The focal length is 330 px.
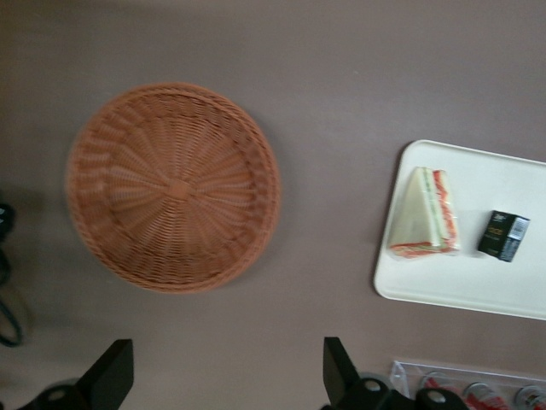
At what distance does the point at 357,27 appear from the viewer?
1.605 feet

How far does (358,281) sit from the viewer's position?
1.820 feet

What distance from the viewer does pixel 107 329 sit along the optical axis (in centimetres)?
53.9

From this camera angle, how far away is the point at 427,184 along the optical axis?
1.649ft

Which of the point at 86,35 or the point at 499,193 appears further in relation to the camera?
the point at 499,193

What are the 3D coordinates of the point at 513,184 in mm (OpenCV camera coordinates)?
(394, -42, 544)

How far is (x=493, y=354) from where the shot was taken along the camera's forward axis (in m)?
0.594

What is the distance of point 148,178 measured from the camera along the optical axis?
0.492 meters

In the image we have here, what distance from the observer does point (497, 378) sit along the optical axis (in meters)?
0.600

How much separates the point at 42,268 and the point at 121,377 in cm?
49.3

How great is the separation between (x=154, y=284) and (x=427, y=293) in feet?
1.464

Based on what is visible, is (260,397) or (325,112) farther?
(260,397)

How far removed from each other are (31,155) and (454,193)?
25.94 inches

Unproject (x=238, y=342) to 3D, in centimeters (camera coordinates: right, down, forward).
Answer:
(-6.2, 22.6, 55.8)

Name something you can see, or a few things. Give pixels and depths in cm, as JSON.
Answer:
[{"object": "reddish-brown woven basket", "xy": [173, 185], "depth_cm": 49.6}, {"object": "sandwich", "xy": [423, 219], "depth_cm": 47.3}, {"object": "beige tray", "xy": [478, 282], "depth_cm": 56.9}, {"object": "small black box", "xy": [503, 236], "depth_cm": 51.1}]

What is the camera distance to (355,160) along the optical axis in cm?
52.1

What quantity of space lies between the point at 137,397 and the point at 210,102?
502mm

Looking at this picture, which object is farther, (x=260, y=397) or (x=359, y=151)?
(x=260, y=397)
